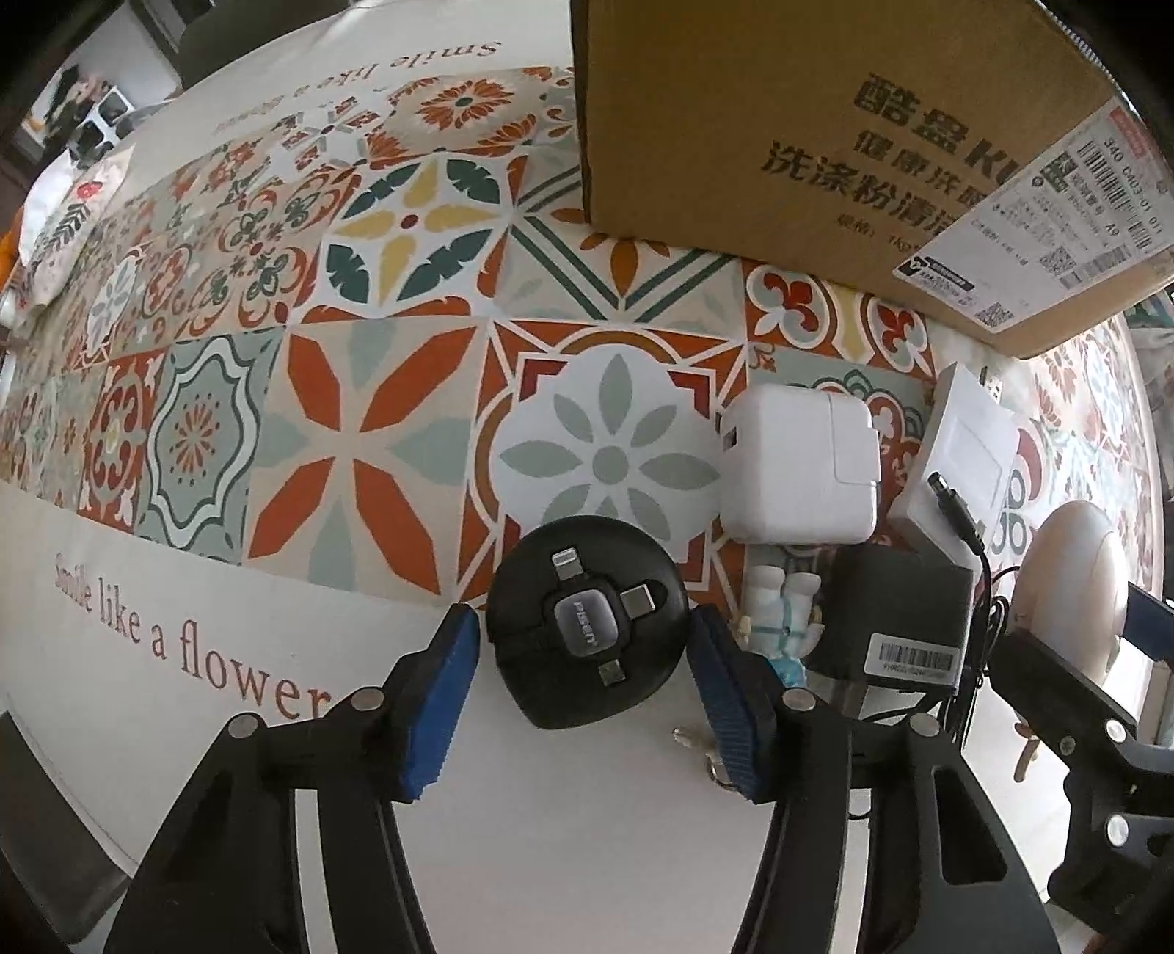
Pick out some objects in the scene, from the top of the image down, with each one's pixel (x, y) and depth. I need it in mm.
- white charger: [799, 465], 110 mm
- black cable: [954, 508], 114 mm
- black power adapter: [893, 618], 104 mm

